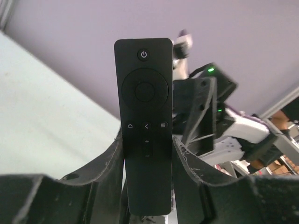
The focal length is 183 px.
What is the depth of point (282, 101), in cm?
73.0
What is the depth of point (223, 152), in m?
0.521
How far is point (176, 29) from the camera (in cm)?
65.4
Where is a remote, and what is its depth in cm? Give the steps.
Pixel: (143, 116)
Opposite edges: (122, 128), (172, 126)
Size in the image = sqrt((172 - 122)**2 + (128 - 126)**2) = 50 px
Physical size ~ 3.7 cm
Distance = focal length * physical size / size in the image = 183 * 3.7 / 50 = 13.5 cm
